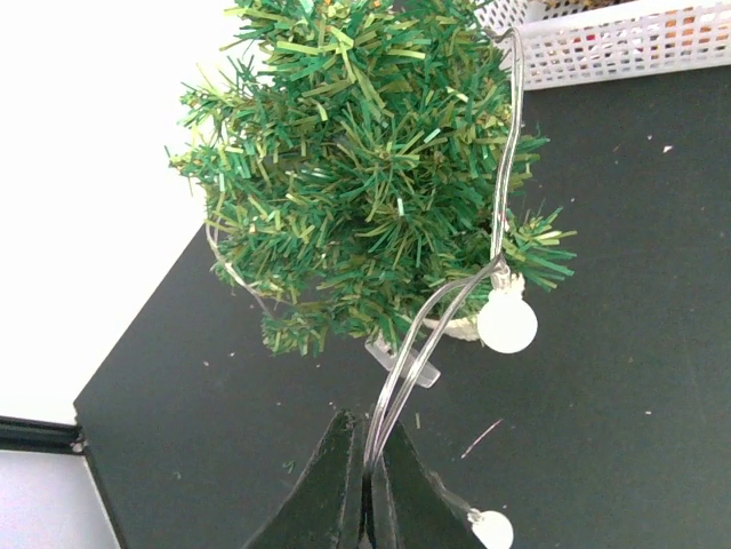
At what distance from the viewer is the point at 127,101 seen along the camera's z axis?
1.677 ft

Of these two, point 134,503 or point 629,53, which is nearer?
point 629,53

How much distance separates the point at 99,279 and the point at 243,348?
0.236 meters

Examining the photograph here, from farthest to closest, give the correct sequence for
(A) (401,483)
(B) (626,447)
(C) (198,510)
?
1. (C) (198,510)
2. (B) (626,447)
3. (A) (401,483)

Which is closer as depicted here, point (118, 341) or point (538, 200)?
point (538, 200)

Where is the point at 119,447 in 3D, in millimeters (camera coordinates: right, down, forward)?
(-304, 210, 547)

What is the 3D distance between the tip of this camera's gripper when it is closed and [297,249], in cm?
12.9

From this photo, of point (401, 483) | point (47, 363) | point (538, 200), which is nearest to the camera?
point (401, 483)

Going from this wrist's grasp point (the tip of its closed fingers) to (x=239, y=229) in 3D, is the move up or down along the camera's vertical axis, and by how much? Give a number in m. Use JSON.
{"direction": "up", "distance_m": 0.055}

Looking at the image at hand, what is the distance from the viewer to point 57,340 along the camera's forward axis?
0.580 meters

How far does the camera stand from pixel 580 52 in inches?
14.35

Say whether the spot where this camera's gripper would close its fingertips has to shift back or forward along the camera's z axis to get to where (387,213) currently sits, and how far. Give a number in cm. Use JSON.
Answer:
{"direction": "forward", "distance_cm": 8.7}

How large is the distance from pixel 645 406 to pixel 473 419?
119 millimetres

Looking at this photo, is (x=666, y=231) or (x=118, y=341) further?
(x=118, y=341)

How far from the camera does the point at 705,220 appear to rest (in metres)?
0.325

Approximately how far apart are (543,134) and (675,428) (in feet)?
0.888

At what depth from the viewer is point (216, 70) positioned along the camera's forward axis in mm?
551

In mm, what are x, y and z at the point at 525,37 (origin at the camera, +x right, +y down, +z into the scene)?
(126, -189, 352)

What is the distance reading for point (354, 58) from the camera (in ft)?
0.518

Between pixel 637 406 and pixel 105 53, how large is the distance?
0.595m

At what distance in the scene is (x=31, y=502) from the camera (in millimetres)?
520

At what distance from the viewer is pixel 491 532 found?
31.2 centimetres

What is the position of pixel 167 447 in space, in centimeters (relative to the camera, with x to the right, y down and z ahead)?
(-22.7, 19.3, 50.6)

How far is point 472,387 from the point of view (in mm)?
363

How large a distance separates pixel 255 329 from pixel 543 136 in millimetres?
361

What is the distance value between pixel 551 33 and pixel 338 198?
0.242 meters

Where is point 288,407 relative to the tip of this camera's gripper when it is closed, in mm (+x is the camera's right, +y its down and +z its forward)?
(-78, 96, 349)
